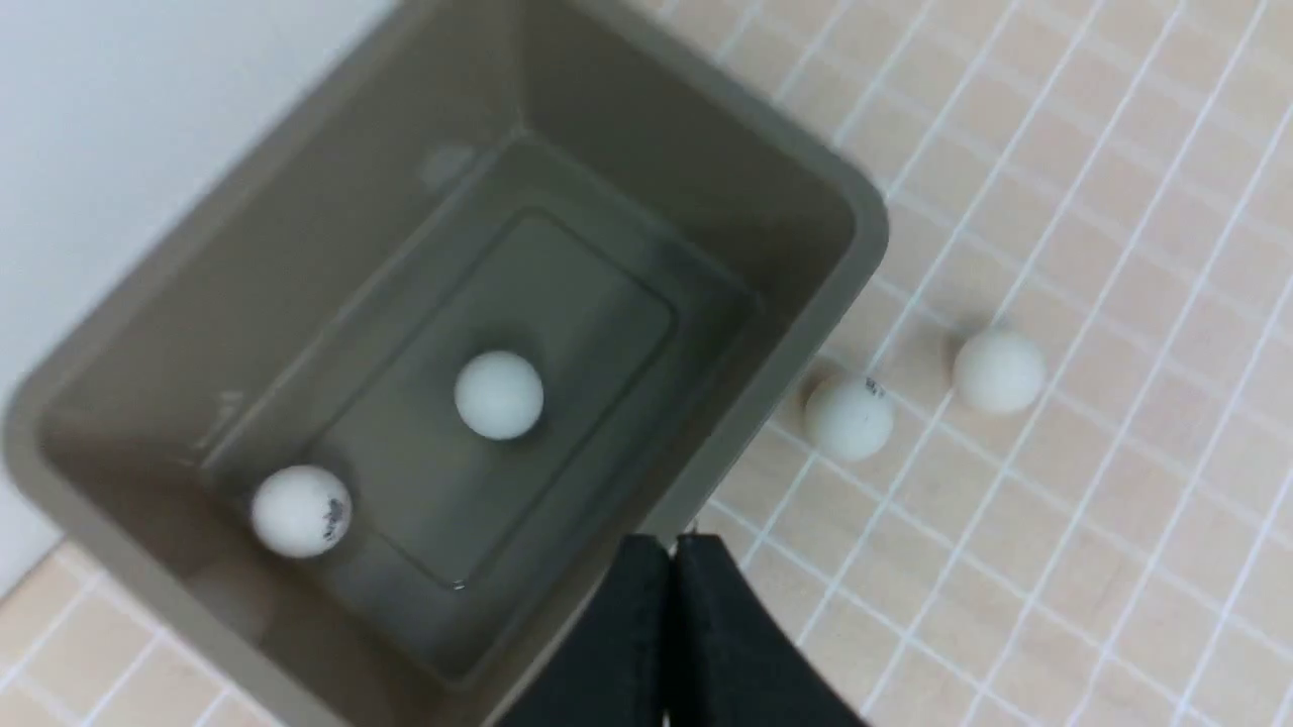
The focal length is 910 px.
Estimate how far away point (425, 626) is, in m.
0.401
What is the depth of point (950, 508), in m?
0.442
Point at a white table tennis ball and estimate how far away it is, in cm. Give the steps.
Pixel: (500, 387)
Opposite edges: (499, 350), (499, 439)
Apparent size = 439 - 350 = 89 px
True size ≈ 4.0 cm
Distance = focal length · true size / apparent size = 910 · 4.0 / 89 = 40.9 cm
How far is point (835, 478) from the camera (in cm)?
44.3
